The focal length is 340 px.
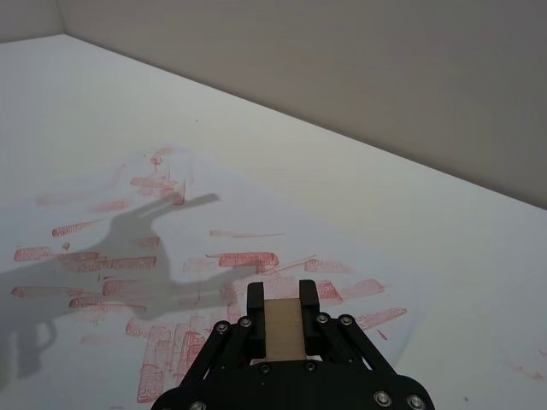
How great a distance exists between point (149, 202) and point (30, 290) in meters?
0.100

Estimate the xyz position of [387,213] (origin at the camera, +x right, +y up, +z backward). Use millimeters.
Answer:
(96, -7, -286)

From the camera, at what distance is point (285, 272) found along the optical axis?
0.748ft

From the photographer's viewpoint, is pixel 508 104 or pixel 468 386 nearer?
pixel 468 386

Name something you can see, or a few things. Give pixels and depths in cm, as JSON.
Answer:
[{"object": "paper", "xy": [95, 213], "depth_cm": 26.1}, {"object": "stamp", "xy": [284, 328], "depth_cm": 14.6}]

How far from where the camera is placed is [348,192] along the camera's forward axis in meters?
0.304

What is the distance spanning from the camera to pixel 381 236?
26.3 centimetres

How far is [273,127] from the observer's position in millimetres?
391

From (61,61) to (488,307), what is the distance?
0.631m

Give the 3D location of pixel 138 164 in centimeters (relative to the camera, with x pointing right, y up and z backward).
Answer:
(-12.9, 3.8, -31.5)

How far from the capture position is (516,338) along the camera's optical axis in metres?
0.205

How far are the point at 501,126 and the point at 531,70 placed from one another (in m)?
0.051

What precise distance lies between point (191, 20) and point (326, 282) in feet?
1.337

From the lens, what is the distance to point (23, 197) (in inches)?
10.71

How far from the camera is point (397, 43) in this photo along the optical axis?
12.97 inches

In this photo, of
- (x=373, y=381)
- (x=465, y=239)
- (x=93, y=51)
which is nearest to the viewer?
(x=373, y=381)

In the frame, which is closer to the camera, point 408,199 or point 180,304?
point 180,304

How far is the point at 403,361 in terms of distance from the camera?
0.187 meters
